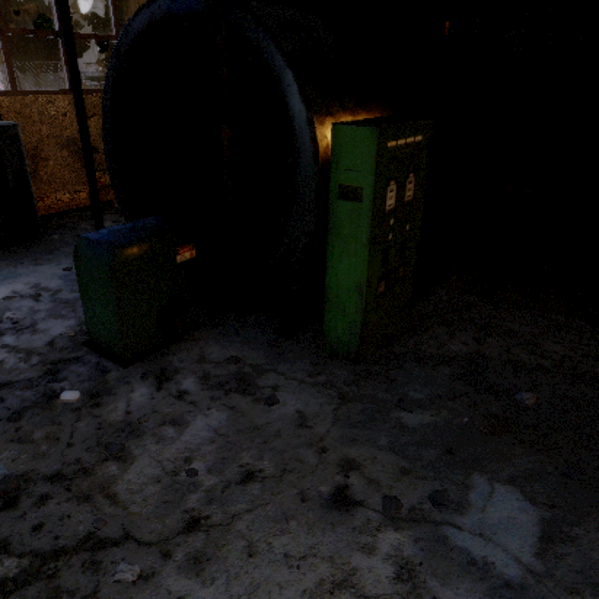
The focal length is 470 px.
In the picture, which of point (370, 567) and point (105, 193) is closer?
point (370, 567)

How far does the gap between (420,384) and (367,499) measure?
64.6 inches

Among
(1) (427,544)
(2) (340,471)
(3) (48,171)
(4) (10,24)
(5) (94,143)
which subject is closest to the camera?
(1) (427,544)

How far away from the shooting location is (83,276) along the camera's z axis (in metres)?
4.92

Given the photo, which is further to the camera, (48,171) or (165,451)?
(48,171)

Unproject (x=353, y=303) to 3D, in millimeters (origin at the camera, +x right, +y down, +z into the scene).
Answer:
(542, 42, 4881)

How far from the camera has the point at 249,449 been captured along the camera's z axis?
391 cm

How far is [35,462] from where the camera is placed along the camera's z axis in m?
3.69

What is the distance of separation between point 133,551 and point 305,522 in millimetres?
1164

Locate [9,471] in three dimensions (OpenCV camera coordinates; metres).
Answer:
(-2.32, 1.37, 3.60)

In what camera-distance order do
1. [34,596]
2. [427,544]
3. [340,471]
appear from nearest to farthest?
1. [34,596]
2. [427,544]
3. [340,471]

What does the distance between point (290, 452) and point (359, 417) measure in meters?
0.78

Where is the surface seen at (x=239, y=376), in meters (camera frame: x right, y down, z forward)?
(-0.64, 0.81, 4.87)

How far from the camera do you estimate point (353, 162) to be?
433 cm

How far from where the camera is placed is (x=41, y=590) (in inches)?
109

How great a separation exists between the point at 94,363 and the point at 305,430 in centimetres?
252

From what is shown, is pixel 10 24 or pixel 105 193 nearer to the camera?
pixel 105 193

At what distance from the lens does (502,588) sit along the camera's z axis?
293 centimetres

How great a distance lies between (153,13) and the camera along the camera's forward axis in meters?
5.07

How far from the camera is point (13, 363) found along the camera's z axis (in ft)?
16.4

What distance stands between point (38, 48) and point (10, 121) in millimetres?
32399

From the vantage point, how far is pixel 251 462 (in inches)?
149

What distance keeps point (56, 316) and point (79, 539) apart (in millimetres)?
3674
